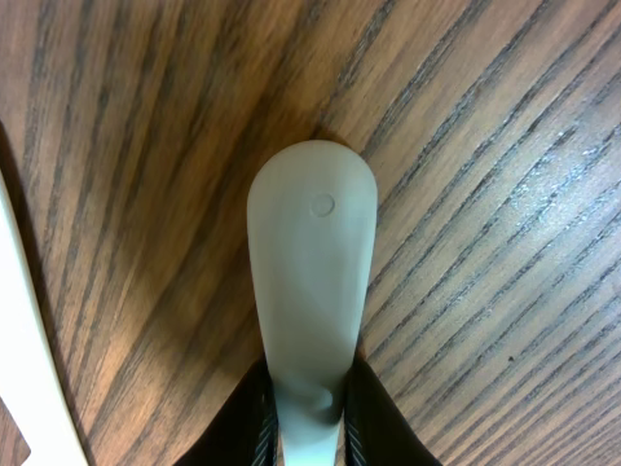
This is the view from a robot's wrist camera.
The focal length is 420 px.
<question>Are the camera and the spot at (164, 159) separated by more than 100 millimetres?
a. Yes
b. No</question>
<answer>b.</answer>
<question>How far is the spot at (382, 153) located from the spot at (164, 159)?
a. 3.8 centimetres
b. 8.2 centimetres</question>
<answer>a.</answer>
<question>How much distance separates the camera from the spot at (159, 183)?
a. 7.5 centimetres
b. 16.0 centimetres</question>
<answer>a.</answer>
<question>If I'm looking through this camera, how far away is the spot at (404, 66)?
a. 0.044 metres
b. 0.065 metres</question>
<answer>b.</answer>
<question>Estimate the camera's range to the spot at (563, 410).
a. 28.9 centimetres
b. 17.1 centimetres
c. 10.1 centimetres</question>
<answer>c.</answer>
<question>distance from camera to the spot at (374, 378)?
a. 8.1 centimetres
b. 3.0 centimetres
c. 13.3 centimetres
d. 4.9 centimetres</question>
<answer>a.</answer>
